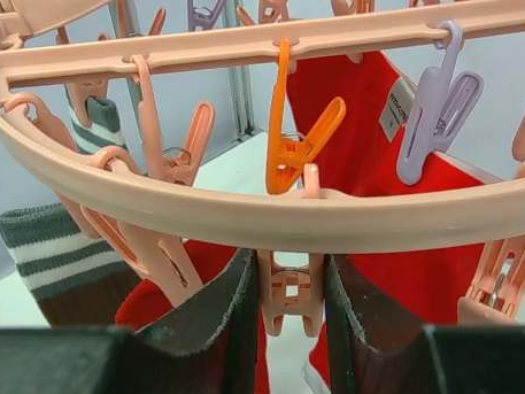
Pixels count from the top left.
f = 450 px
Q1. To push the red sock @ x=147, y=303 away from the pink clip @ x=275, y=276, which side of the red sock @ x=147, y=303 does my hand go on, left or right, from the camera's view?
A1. right

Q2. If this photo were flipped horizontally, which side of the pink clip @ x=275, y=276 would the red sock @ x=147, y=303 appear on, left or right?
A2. right

